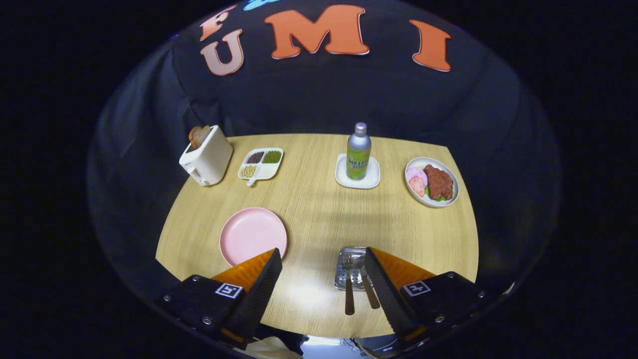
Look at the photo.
I'm trying to figure out how much farther back the spot at [242, 105] is than the white coaster located at [371, 175]. Any idea? Round it. -> approx. 7 in
So which is further, the spot at [337, 290] or the spot at [299, 91]? -> the spot at [299, 91]
Distance of the spot at [320, 293] from the lens? Round it. -> approx. 11 in
From the camera's point of view, which is nearer: the spot at [325, 241] or the spot at [370, 131]? -> the spot at [325, 241]
Please estimate how far the white coaster located at [371, 175] lies from the spot at [337, 290]. Round it. -> approx. 14 in
What's the depth to the spot at [255, 79]? Round it. -> approx. 19 in
How far from the spot at [370, 131] is the spot at [325, 241]? Round it. -> approx. 21 in
